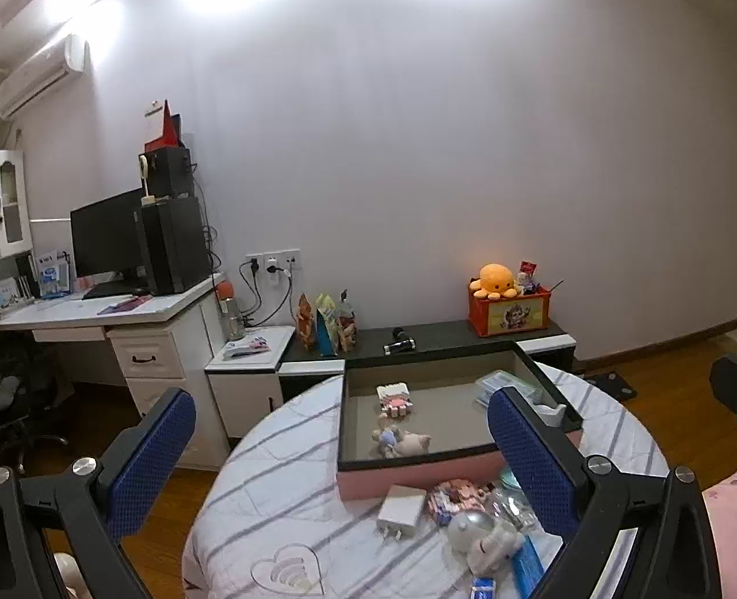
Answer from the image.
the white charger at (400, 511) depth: 30.1cm
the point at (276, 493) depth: 34.9cm
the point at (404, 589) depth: 22.6cm
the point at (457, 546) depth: 25.4cm
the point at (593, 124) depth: 131.9cm
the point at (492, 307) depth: 135.7cm
